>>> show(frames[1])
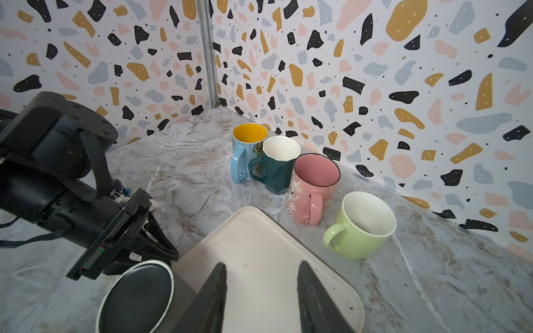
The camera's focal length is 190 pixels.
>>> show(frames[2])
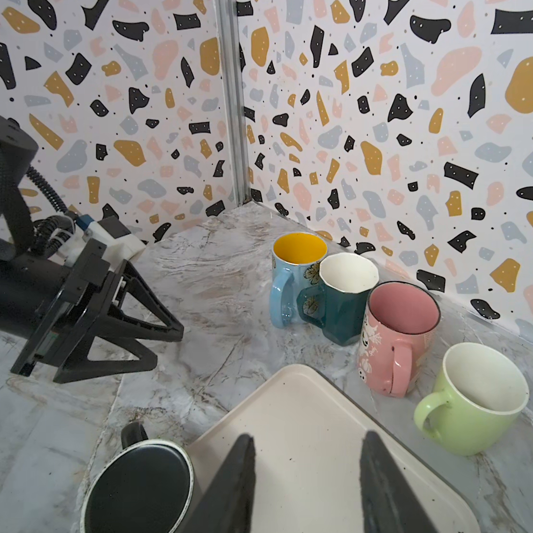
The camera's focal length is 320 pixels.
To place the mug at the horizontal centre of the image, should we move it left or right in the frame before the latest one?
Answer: left
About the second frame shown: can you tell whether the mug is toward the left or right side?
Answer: right
